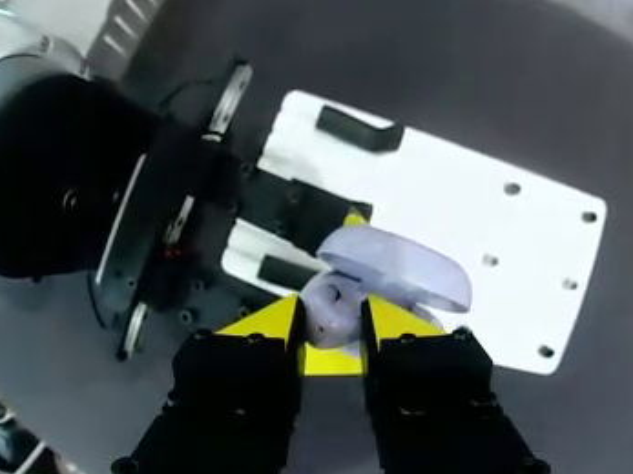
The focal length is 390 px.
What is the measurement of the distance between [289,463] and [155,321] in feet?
0.57

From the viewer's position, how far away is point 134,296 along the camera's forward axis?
0.440ft

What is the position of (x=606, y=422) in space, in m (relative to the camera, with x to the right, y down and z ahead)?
(0.272, 0.203, 0.270)

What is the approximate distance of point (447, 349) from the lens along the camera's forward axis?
0.287 ft

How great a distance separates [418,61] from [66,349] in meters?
0.44

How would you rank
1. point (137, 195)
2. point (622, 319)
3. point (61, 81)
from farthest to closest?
point (622, 319), point (137, 195), point (61, 81)

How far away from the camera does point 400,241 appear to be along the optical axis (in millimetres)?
112

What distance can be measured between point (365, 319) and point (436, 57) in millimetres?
263

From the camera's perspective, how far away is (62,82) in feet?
0.29

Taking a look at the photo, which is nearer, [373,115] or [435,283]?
[435,283]

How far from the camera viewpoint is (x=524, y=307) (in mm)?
278

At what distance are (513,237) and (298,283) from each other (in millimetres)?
170

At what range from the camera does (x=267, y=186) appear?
0.14 meters

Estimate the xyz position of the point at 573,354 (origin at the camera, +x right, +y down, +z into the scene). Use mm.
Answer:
(219, 116, 276)

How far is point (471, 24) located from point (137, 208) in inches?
12.12

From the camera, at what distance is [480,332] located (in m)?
0.28

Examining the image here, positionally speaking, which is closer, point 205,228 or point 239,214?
point 239,214

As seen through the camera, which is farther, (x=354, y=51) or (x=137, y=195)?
(x=354, y=51)

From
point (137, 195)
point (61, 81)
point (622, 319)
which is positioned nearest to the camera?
point (61, 81)

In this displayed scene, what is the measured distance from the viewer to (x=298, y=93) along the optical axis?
0.30m

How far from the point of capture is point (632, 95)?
26.2 centimetres

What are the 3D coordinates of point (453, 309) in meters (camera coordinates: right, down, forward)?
(0.041, 0.023, 0.111)
